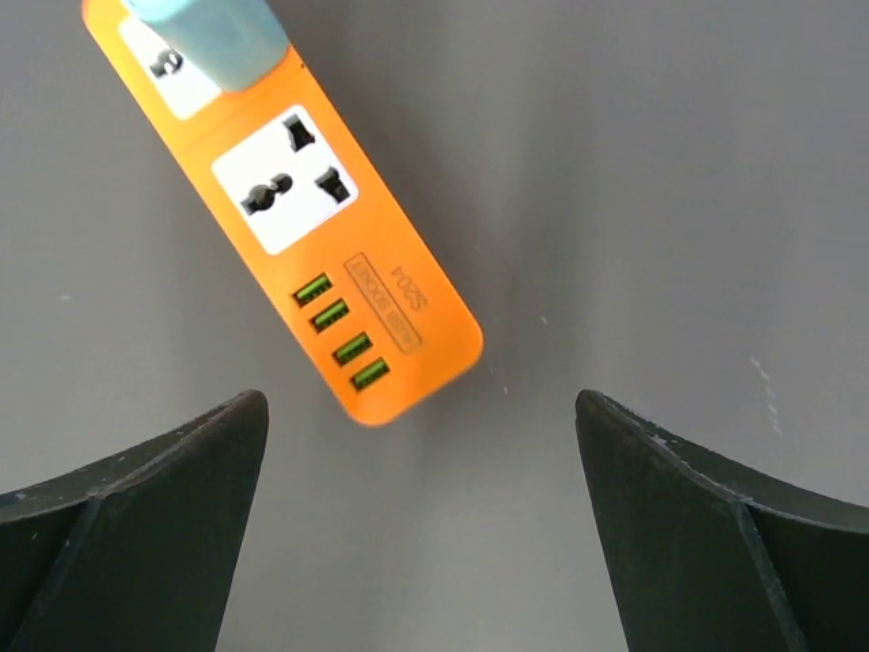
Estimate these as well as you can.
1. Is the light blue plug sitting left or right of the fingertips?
Left
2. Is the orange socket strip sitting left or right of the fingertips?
Left
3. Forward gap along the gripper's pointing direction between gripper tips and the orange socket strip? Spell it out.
Two inches
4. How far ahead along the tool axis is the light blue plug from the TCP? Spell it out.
Three inches
